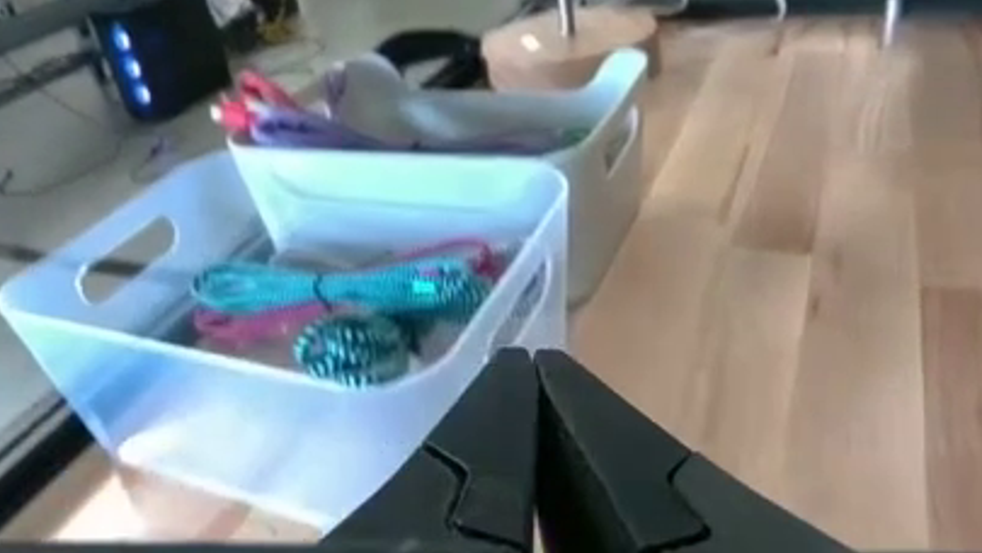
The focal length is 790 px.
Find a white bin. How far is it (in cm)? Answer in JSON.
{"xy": [260, 435], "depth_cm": 25.6}
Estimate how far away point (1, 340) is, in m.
2.149
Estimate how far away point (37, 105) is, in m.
3.753
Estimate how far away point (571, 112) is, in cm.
44.4
